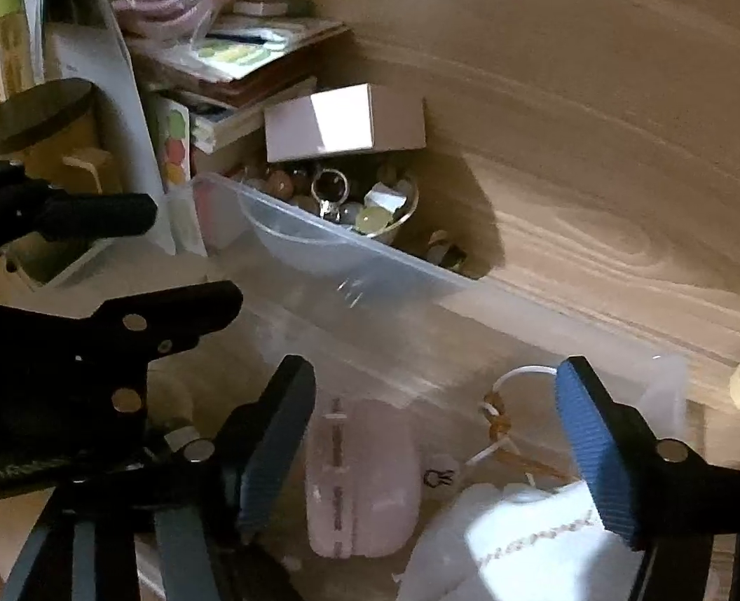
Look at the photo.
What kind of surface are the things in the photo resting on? They are on a surface with a wood-grain look.
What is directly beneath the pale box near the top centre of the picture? A bowl of small round objects
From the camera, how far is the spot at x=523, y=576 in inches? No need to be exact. About 4 inches
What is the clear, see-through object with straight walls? It is a translucent plastic bin.
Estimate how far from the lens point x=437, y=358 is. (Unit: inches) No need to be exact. About 9 inches
